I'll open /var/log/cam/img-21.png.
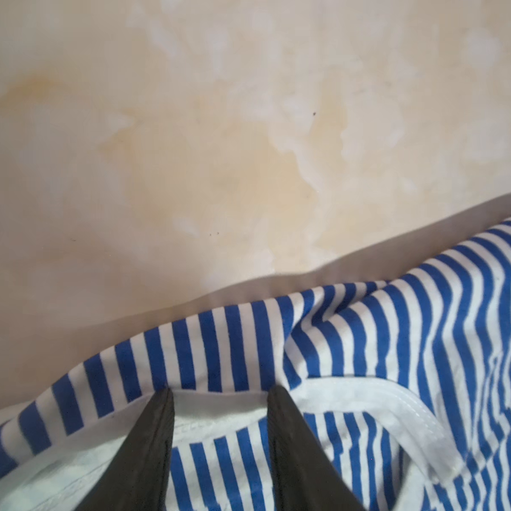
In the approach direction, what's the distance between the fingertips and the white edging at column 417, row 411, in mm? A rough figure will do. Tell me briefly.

Roughly 14 millimeters.

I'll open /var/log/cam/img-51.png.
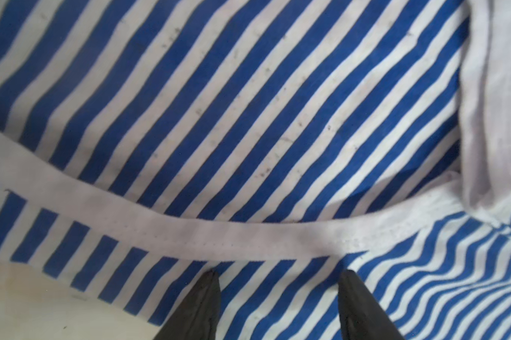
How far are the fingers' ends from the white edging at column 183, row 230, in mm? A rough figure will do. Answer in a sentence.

It measures 40 millimeters.

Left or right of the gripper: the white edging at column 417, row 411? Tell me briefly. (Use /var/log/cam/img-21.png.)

From what I can see, right.

